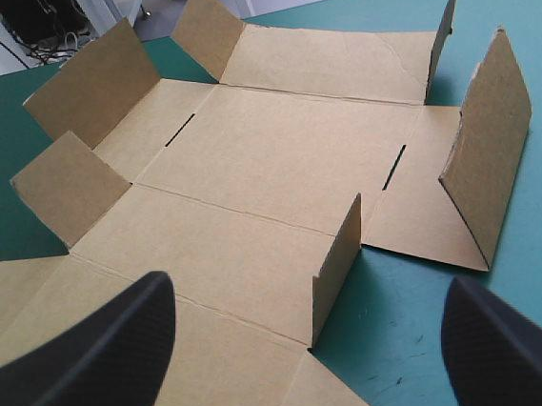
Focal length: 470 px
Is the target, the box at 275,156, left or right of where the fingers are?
Easy: left.
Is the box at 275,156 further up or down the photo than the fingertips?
In the photo, the box at 275,156 appears further up.
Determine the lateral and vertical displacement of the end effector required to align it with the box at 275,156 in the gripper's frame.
Shift 3.2 cm left and 7.5 cm down.
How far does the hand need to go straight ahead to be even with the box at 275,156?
Around 36.7 cm to go.
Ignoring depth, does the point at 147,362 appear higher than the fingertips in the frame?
No.
